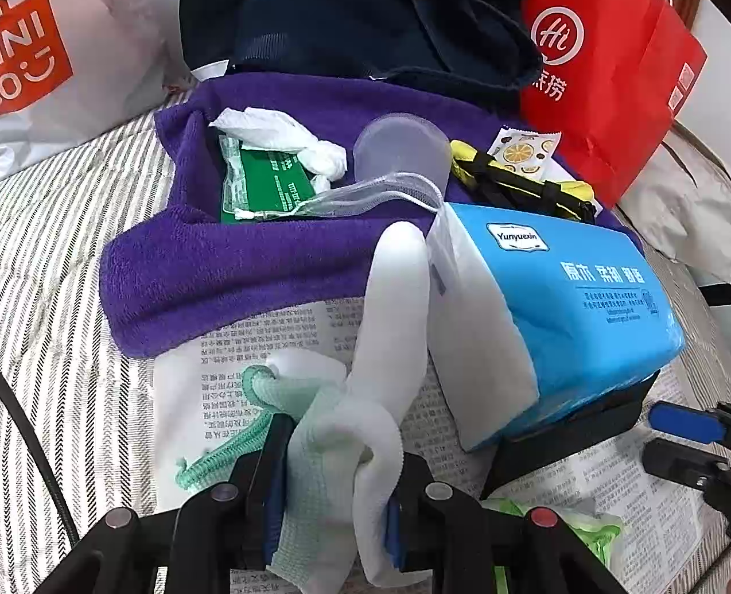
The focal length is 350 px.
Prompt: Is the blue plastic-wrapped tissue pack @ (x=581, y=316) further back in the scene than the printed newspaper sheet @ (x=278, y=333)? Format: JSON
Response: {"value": false}

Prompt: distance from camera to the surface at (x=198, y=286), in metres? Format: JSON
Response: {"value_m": 0.127}

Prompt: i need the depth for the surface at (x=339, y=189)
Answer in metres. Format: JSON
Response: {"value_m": 0.170}

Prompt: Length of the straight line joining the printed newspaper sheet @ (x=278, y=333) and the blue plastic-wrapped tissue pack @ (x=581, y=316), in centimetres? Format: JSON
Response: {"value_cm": 12.4}

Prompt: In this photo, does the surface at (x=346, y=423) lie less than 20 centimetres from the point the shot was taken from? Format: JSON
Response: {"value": true}

